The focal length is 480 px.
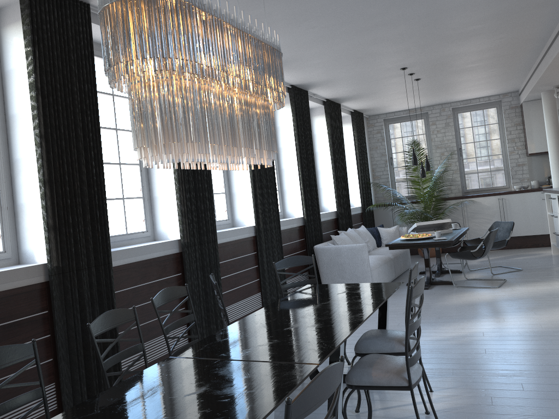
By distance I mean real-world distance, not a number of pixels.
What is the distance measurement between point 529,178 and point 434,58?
15.9 ft

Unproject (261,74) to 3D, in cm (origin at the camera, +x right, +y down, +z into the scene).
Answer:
(-9, -61, 257)

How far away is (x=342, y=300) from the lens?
3577 mm

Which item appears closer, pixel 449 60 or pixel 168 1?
pixel 168 1

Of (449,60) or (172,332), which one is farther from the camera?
(449,60)

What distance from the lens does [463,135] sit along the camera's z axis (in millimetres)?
10917

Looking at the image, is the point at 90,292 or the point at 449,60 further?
the point at 449,60

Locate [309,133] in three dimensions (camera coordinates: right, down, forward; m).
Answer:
(0.50, -0.95, 8.09)

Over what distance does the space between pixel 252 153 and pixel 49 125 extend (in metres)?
1.94

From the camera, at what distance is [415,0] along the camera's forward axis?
4.76 m

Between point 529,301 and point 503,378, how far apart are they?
2.48 metres

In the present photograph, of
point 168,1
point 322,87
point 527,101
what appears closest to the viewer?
point 168,1

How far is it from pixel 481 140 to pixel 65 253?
955 cm

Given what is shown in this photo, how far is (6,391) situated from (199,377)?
176cm

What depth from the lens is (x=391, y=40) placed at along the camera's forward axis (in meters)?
5.95

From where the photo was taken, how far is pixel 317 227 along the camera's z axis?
313 inches

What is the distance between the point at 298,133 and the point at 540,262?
463 cm

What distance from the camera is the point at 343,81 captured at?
7.80m

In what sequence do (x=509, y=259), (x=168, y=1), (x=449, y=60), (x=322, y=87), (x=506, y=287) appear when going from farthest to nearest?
1. (x=509, y=259)
2. (x=322, y=87)
3. (x=449, y=60)
4. (x=506, y=287)
5. (x=168, y=1)

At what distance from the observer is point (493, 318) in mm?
5155

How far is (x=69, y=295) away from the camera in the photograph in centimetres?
359

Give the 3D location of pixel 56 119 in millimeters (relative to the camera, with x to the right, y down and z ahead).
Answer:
(-1689, -533, 3664)

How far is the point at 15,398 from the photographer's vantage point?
219 cm
